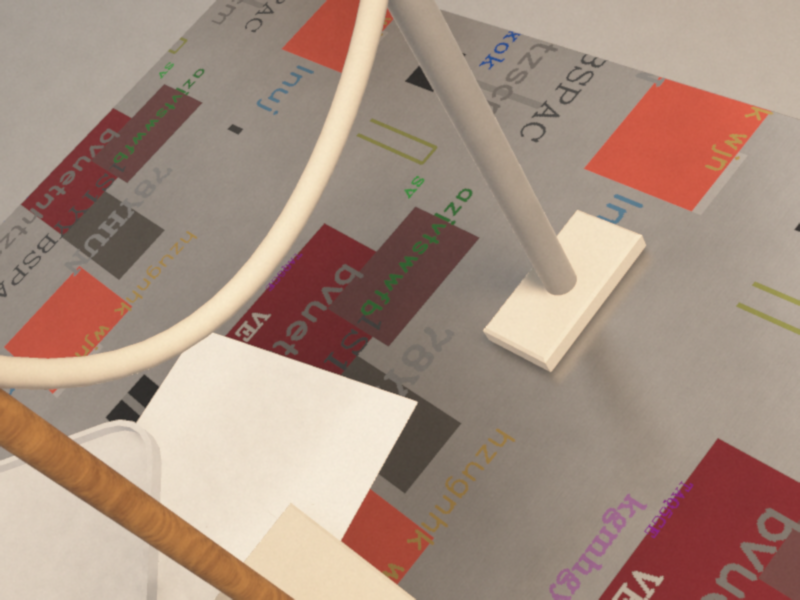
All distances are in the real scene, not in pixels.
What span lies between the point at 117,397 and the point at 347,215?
21.7 cm

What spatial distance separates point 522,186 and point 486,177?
23 millimetres

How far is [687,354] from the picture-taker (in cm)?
63.4

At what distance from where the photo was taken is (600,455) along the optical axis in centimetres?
62.1

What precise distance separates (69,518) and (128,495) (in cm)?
29.7

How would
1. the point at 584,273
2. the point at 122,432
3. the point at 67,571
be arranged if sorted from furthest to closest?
the point at 122,432 → the point at 67,571 → the point at 584,273

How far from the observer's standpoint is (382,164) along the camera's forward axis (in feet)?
2.729

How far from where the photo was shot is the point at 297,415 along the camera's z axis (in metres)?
0.729

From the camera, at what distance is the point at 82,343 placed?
0.861 meters

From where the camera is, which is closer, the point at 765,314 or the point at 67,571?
the point at 765,314

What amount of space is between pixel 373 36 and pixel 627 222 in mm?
272

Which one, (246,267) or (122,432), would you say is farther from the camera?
(122,432)

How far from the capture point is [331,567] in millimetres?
635

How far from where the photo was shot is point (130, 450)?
30.33 inches

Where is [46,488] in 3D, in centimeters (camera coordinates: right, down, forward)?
(-25.2, 13.5, 78.4)

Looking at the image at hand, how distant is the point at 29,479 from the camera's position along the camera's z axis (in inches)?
31.35

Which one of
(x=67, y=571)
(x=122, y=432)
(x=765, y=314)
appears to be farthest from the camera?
(x=122, y=432)

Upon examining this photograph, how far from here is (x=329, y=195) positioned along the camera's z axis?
32.96 inches

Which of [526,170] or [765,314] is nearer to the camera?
[765,314]

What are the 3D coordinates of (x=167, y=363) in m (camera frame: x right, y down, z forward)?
(-0.171, 0.047, 0.809)

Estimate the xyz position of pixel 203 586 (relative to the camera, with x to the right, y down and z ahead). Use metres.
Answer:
(-0.122, 0.178, 0.684)

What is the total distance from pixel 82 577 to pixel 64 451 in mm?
302

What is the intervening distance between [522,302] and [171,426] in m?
0.267
